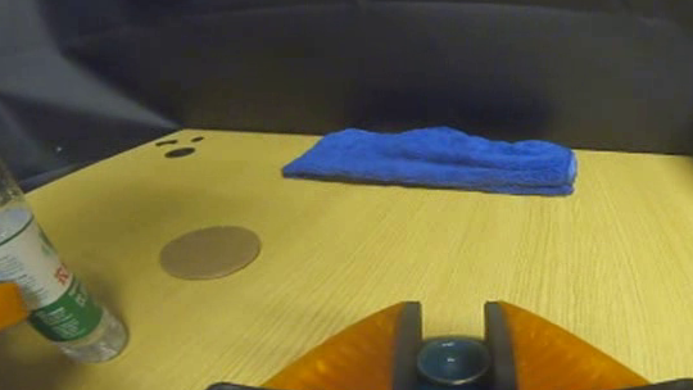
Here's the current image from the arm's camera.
The round brown coaster @ (209, 253) vs the point at (611, 103), which is nearer the lens?
The round brown coaster @ (209, 253).
What is the depth value of the dark blue teacup lid @ (453, 357)? Roughly is fine.
106 millimeters.
Work out how far the folded blue towel @ (433, 161) is from the camera's viewpoint. Roughly is fine.
452 millimeters.
which is deeper the point at (145, 281) or the point at (493, 110)
The point at (493, 110).
Which object has the greater depth, the point at (277, 99) or the point at (669, 155)?
The point at (277, 99).
